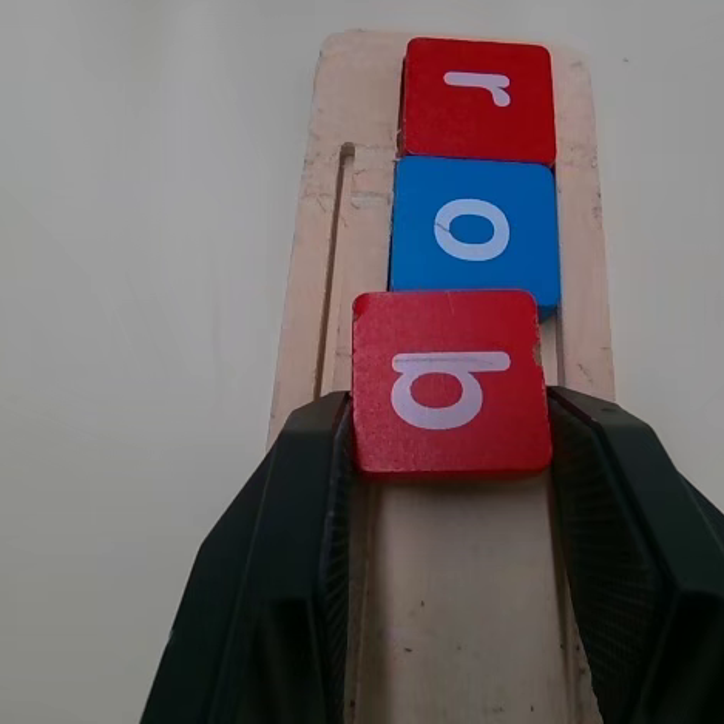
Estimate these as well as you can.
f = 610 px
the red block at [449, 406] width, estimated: 2.9 cm
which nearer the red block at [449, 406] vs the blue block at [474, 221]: The red block
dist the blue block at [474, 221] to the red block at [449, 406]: 3.9 cm
